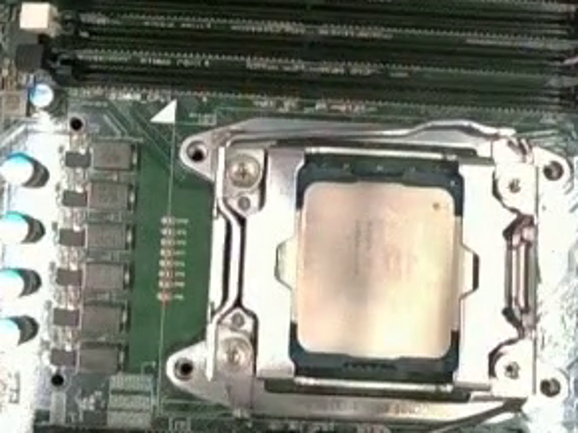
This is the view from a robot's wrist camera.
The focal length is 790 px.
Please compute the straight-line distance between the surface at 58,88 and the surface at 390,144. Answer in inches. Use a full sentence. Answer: The surface at 58,88 and the surface at 390,144 are 3.5 in apart.
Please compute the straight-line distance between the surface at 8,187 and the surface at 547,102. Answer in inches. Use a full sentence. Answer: The surface at 8,187 and the surface at 547,102 are 5.6 in apart.
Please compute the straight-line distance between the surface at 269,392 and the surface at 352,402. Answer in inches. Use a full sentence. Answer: The surface at 269,392 and the surface at 352,402 are 0.8 in apart.
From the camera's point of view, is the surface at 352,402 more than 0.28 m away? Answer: No
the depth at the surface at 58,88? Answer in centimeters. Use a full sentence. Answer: From where the picture was taken, the surface at 58,88 is about 20.2 cm away.
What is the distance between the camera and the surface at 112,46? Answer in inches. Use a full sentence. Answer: The surface at 112,46 has a depth from the camera of 8.0 in.
